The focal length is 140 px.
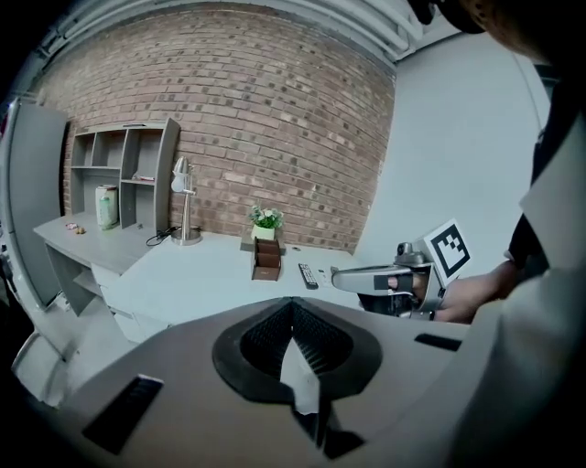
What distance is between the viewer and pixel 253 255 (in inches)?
20.98

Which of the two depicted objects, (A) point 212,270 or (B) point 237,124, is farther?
(B) point 237,124

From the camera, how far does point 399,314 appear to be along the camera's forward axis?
0.476ft

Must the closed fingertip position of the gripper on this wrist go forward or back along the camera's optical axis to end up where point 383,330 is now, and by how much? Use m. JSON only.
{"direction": "back", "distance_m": 0.061}

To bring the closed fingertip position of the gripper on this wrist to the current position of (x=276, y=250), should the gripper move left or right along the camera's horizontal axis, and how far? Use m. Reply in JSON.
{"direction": "left", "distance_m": 0.066}

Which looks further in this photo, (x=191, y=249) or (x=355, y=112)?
(x=355, y=112)

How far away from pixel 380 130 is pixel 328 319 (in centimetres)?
132.9

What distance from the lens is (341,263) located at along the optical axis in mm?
845

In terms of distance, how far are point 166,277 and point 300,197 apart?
2.578 feet

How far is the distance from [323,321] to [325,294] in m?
0.510

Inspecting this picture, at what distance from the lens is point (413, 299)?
13.7 cm

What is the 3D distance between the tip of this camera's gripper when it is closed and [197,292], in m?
0.419

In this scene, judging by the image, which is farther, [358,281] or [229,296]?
[229,296]

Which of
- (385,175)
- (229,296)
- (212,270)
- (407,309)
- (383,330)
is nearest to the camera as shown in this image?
(383,330)

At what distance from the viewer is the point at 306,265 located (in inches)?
26.73

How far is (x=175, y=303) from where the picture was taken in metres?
0.298

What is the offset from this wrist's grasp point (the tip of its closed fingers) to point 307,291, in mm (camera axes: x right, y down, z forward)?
(56, 181, 409)

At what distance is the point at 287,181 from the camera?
0.800 m

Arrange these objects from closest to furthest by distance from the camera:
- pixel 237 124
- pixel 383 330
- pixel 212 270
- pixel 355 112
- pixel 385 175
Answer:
pixel 383 330 < pixel 212 270 < pixel 237 124 < pixel 355 112 < pixel 385 175

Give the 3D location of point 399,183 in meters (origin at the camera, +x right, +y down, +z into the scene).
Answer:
(0.772, -0.348, 0.805)

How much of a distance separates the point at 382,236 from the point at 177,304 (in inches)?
46.38

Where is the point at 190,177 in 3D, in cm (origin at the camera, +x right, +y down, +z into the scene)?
(-44.0, -24.0, 50.9)

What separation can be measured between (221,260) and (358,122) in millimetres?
1217

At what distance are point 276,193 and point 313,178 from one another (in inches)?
10.10

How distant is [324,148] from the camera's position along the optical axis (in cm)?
78.6

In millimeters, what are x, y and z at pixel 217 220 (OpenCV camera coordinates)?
(-438, -68, 768)

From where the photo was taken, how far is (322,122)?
723 millimetres
